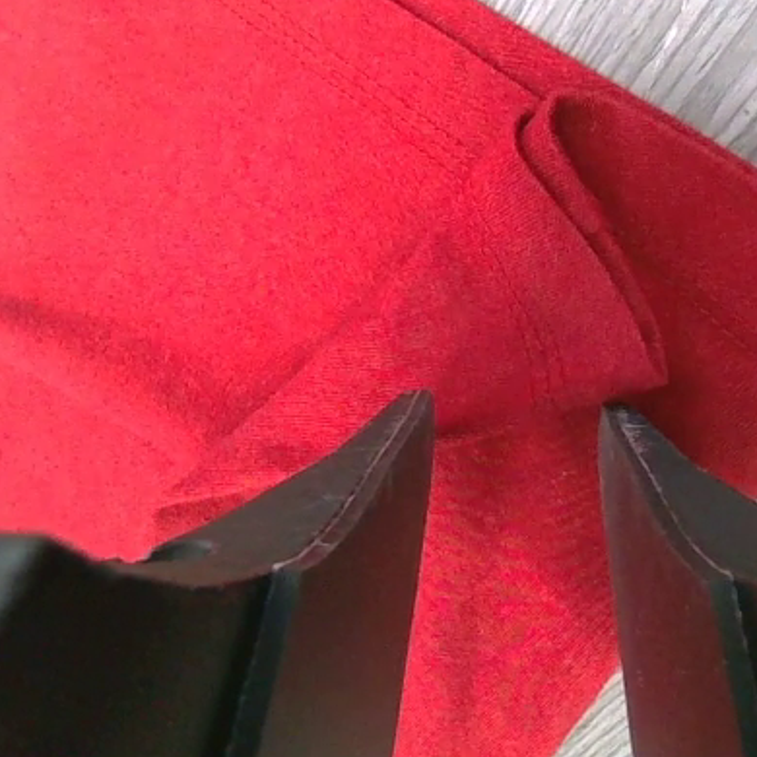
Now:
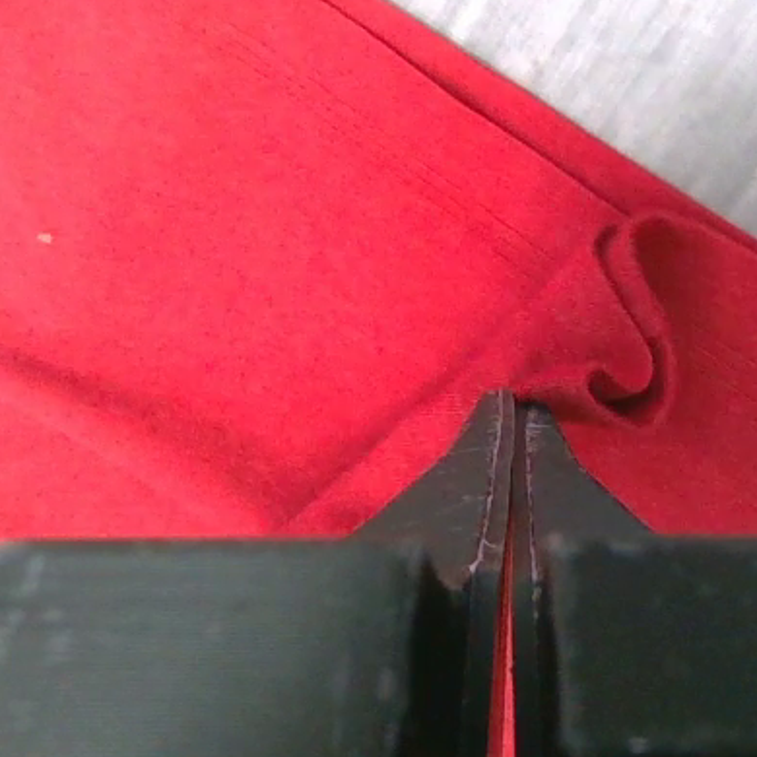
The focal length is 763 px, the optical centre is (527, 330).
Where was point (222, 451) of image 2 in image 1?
[157, 367]
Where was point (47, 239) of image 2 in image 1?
out of view
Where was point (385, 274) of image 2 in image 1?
[305, 174]
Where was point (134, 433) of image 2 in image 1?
[72, 354]
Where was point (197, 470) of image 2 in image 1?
[133, 388]
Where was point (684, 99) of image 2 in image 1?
out of view
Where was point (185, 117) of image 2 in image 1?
[104, 22]
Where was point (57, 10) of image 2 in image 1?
out of view
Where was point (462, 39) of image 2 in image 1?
out of view
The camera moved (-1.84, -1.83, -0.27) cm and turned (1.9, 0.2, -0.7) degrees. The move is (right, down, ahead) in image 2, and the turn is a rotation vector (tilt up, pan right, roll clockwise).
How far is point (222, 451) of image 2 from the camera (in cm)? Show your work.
In image 1: (157, 367)
Lens distortion: small
Without the rotation = (157, 367) rotated by (-1.9, -0.2, 0.7) degrees = (152, 388)
Parallax in x = 152 - 222 = -70 px
Pixels from centre = 152 - 527 = -375 px
Depth = (focal length * move right - pixels from centre * move ahead) / parallax = (763 * (-1.84) - (-375) * (-0.27)) / (-70) = (-1403.92 - 101.25) / (-70) = -1505.17 / (-70) = 21.5 cm
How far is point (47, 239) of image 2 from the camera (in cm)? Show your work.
In image 1: out of view, so can't triangulate
Estimated depth ~ 22.4 cm
